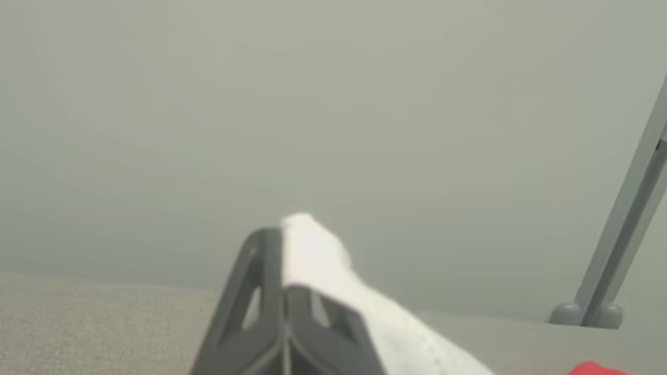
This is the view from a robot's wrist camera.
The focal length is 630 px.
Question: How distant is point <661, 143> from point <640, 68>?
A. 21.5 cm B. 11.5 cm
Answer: B.

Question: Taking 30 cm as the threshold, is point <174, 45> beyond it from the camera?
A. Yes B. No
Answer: A.

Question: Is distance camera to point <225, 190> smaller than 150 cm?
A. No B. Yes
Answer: B.

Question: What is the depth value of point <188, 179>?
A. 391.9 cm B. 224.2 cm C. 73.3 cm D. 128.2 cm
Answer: C.

